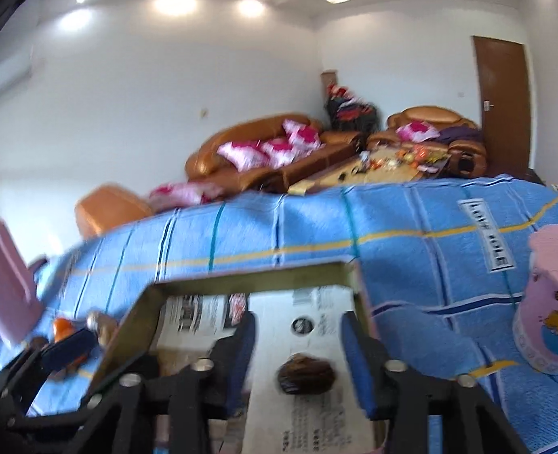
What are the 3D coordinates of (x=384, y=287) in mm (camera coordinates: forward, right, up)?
(199, 93, -51)

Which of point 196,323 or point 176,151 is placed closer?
point 196,323

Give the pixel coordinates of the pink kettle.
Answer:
(1, 286)

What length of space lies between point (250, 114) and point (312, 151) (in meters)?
0.96

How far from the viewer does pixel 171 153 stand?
90.49 inches

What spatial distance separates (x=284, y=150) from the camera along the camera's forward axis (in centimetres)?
243.9

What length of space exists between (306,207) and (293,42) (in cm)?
410.3

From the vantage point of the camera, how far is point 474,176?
2.13 meters

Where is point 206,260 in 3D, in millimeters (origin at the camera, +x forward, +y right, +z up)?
(272, -83, -36)

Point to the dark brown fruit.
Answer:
(306, 376)

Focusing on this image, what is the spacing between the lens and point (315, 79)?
3651 mm

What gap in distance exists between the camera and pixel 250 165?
213.8 centimetres

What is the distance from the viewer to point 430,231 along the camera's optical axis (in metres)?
0.21

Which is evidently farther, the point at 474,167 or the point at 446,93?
the point at 446,93

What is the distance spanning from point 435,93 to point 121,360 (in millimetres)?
4217

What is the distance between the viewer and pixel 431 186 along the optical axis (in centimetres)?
25.2

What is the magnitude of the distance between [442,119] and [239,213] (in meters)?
3.55

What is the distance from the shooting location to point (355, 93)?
11.910 feet

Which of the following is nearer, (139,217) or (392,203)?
(392,203)
